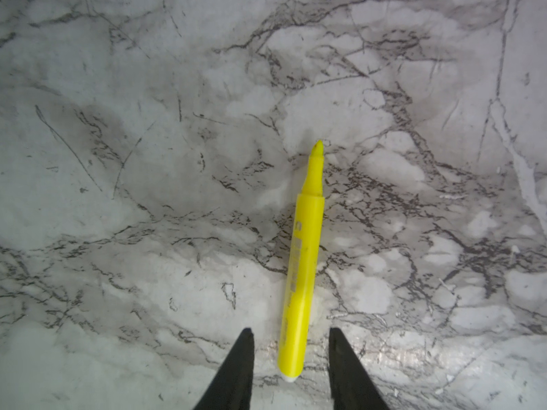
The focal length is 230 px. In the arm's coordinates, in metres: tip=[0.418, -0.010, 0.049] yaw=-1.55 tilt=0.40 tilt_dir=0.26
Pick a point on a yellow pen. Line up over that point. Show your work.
Yellow pen: at (302, 270)
Going straight down, the gripper lands at: (293, 307)
Gap right in the picture ≈ 0.005 m
Gap up in the picture ≈ 0.018 m
Picture right, in the arm's axes = (cos(yaw), sin(yaw)) = (cos(-1.55), sin(-1.55)) = (0.021, -1.000)
Picture up, in the arm's axes = (-sin(yaw), cos(yaw)) = (1.000, 0.021)
Move = gap right · picture right + gap up · picture up = 0.005 · (0.021, -1.000) + 0.018 · (1.000, 0.021) = (0.018, -0.005) m
New position = tip + move = (0.418, -0.010) + (0.018, -0.005) = (0.436, -0.015) m
Distance to move = √(0.018² + (-0.005)²) = 0.019 m
Already lined up (within 0.02 m)? 0.019 < 0.02, so yes
